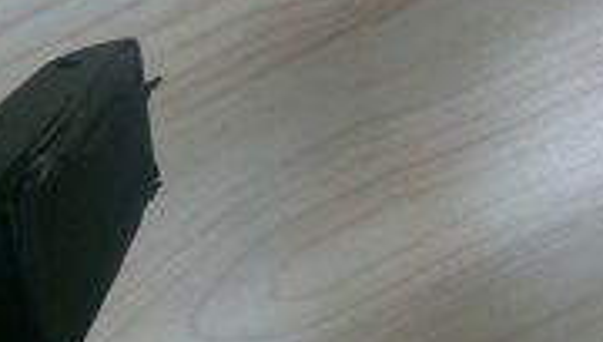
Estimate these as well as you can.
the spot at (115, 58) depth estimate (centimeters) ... 10
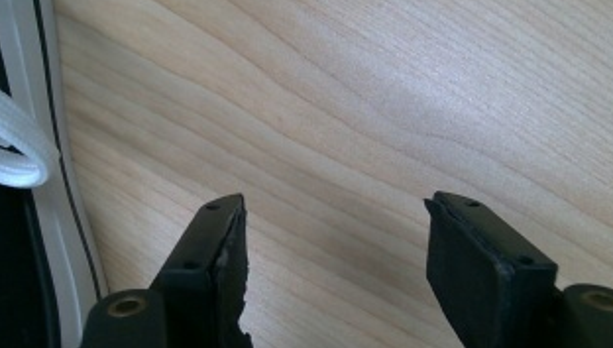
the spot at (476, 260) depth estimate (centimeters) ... 8
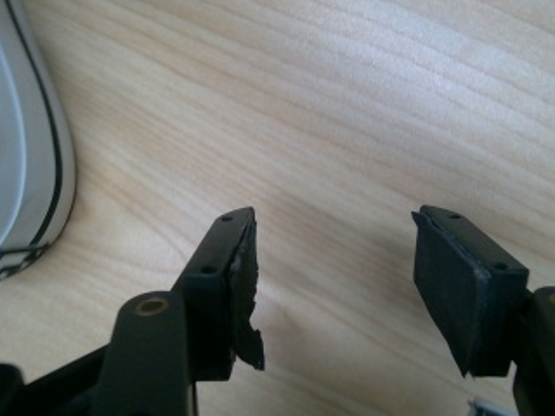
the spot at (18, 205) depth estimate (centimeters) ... 10
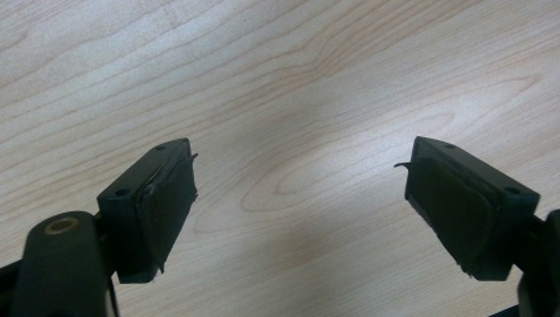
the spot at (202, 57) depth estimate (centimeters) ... 15
